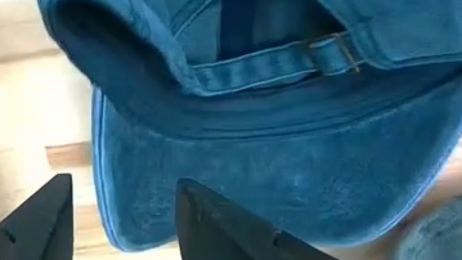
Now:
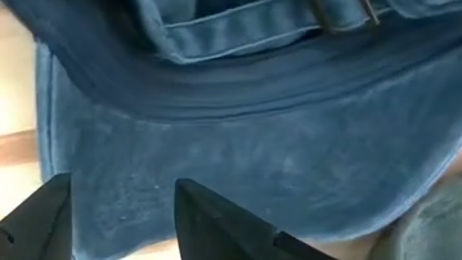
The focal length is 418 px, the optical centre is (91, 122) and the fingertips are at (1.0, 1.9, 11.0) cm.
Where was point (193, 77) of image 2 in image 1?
[214, 107]
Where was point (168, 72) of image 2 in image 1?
[192, 102]
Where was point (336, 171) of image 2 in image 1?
[338, 187]
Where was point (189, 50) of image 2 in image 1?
[211, 85]
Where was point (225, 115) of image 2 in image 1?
[241, 136]
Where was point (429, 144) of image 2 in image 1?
[412, 168]
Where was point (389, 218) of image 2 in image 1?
[383, 228]
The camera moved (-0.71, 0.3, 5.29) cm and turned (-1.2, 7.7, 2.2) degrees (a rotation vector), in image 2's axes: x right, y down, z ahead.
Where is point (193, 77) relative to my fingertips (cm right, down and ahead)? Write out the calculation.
Match in image 1: (214, 107)
Lens distortion: small
Without the rotation = (214, 107) rotated by (1.2, -7.7, -2.2) degrees = (154, 95)
Disparity in x = 154 - 193 = -39 px
Pixels from centre = 154 - 91 = 63 px
Depth = (focal length × move right - pixels from centre × move ahead) / disparity = (418 × (-0.71) - 63 × 5.29) / (-39) = (-296.78 - 333.27) / (-39) = -630.05 / (-39) = 16.2 cm
Right of the camera = (x - centre x) × depth / focal length = (193 - 91) × 16.2 / 418 = 4.0 cm
Down from the camera = (y - centre y) × depth / focal length = (77 - 122) × 16.2 / 418 = -1.7 cm
Offset = (right, down, depth) - fingertips = (4.0, -1.7, 16.2) - (1.0, 1.9, 11.0) = (3.0, -3.6, 5.2) cm
Would the fingertips close on that exact spot? no
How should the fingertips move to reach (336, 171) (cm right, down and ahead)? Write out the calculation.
Match in image 1: (338, 187)
Lens distortion: small
Without the rotation = (338, 187) rotated by (1.2, -7.7, -2.2) degrees = (269, 166)
Disparity in x = 269 - 336 = -67 px
Pixels from centre = 269 - 91 = 178 px
Depth = (focal length × move right - pixels from centre × move ahead) / disparity = (418 × (-0.71) - 178 × 5.29) / (-67) = (-296.78 - 941.62) / (-67) = -1238.4 / (-67) = 18.5 cm
Right of the camera ≈ 11.0 cm
Down from the camera ≈ 2.2 cm
Offset = (right, down, depth) - fingertips = (11.0, 2.2, 18.5) - (1.0, 1.9, 11.0) = (10.0, 0.3, 7.5) cm
Would the fingertips close on that exact spot? no
